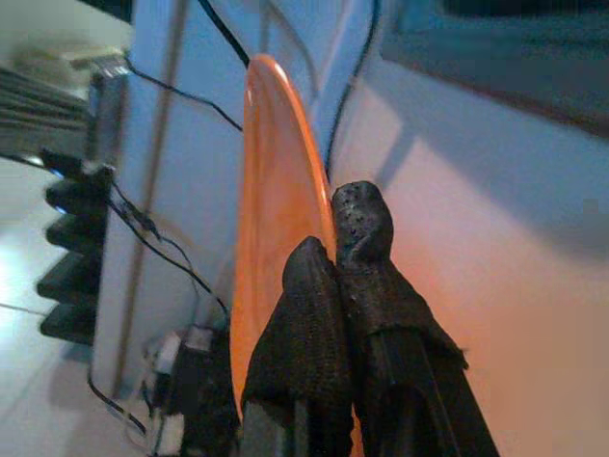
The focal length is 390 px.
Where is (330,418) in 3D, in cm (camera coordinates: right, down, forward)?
(0.4, 2.8, 5.7)

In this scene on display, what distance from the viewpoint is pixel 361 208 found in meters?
0.089

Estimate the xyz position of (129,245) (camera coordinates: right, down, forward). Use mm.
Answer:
(-228, 22, 509)

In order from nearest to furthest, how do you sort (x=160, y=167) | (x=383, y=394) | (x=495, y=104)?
(x=383, y=394)
(x=495, y=104)
(x=160, y=167)

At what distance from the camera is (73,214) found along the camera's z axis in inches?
22.56

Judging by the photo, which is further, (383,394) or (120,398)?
(120,398)

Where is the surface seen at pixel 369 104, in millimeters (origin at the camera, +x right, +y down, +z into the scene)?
(59, -113, 354)

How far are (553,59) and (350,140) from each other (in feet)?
0.851

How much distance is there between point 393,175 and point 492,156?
0.346ft

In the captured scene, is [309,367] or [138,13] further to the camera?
[138,13]

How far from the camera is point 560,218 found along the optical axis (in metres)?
0.115

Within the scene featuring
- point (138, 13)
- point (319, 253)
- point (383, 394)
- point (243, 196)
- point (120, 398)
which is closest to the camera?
point (383, 394)

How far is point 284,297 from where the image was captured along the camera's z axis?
0.075 metres

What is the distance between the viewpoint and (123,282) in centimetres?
54.4

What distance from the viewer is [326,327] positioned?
6.4cm

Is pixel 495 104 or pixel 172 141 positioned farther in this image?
pixel 172 141

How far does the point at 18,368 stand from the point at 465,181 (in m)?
0.795

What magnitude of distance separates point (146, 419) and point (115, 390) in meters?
0.105

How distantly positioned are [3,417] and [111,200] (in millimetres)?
421

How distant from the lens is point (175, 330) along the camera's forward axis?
1.974 feet

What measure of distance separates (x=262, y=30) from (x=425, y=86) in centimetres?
25.1

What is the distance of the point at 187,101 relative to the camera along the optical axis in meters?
0.444

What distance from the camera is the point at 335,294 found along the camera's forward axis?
71 millimetres
